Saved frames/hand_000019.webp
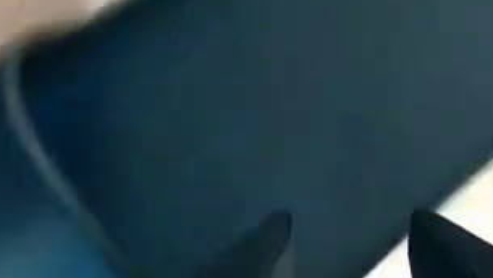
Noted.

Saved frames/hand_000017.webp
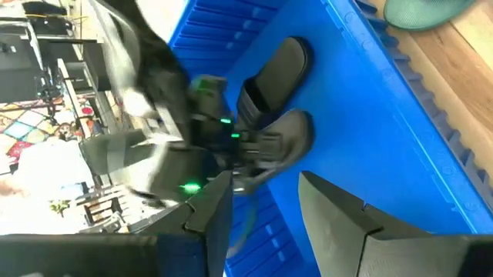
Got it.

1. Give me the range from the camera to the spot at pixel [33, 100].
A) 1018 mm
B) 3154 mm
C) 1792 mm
B
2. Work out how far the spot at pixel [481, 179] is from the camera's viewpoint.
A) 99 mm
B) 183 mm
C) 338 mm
C
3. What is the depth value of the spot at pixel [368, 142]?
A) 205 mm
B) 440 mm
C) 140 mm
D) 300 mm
B
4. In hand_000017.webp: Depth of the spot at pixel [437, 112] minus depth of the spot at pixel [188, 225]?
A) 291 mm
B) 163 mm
A
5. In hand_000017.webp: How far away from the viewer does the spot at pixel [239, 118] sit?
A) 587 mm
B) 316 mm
A
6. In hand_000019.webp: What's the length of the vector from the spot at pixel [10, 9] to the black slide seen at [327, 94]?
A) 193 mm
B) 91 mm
B
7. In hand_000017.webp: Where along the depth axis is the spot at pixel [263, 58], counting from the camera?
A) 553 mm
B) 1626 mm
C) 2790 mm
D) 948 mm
A
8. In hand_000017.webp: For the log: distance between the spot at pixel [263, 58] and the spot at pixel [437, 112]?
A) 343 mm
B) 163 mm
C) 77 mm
A
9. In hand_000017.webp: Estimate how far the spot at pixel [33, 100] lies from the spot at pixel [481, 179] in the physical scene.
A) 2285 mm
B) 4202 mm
B
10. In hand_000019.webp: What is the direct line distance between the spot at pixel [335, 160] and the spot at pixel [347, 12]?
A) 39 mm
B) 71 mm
A
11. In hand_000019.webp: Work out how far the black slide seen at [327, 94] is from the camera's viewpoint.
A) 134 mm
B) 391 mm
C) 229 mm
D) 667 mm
A
